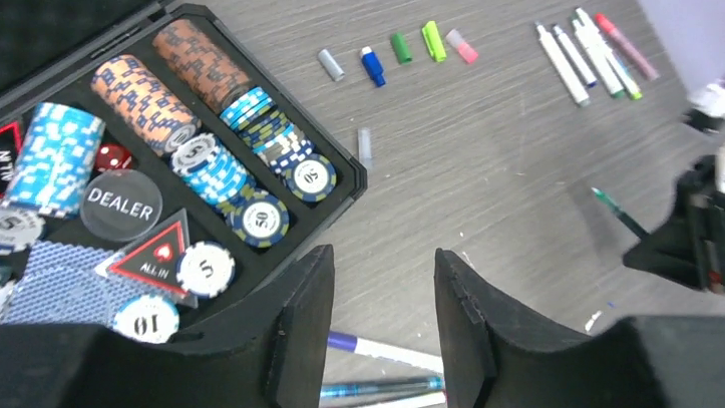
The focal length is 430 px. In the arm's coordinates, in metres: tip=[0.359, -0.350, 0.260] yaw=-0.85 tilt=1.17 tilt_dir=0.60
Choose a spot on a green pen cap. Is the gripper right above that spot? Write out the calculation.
Green pen cap: pixel (397, 39)
Spot straight below the gripper: (311, 302)
Gap right in the picture ≈ 0.070 m
Gap up in the picture ≈ 0.260 m
Picture right, in the arm's axes = (cos(yaw), sin(yaw)) = (cos(-0.85), sin(-0.85)) = (0.660, -0.751)
Picture up, in the arm's axes = (-sin(yaw), cos(yaw)) = (0.751, 0.660)
Move = gap right × picture right + gap up × picture up = 0.070 × (0.660, -0.751) + 0.260 × (0.751, 0.660) = (0.241, 0.119) m
New position = tip + move = (0.359, -0.350) + (0.241, 0.119) = (0.600, -0.231) m
Length of the move = √(0.241² + 0.119²) = 0.269 m
Lined up (within 0.02 m)? 0.269 ≥ 0.02, so no
